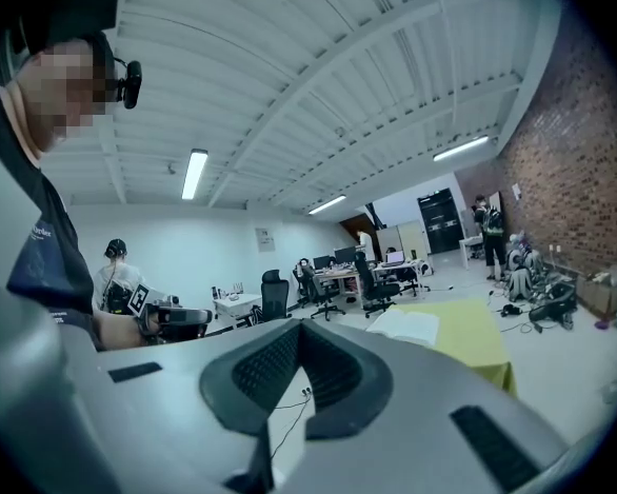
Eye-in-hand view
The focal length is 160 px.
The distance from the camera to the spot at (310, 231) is 505.2cm.
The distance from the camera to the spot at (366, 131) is 205.5cm.
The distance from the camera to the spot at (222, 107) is 123.6cm.
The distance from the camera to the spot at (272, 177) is 293.8cm.
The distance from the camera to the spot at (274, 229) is 402.4cm.
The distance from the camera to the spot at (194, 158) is 135.1cm.
